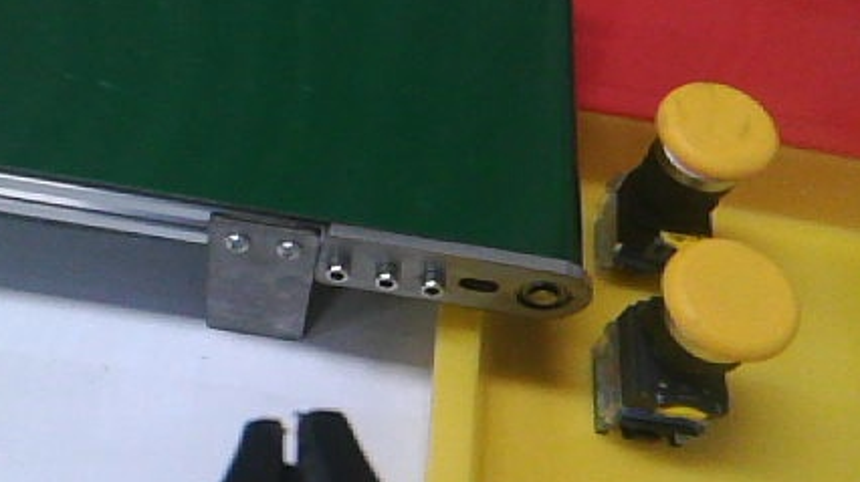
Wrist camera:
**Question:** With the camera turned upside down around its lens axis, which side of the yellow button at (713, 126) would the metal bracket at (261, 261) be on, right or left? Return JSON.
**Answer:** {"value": "right"}

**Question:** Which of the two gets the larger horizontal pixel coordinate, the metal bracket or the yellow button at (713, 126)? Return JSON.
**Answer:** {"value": "the yellow button"}

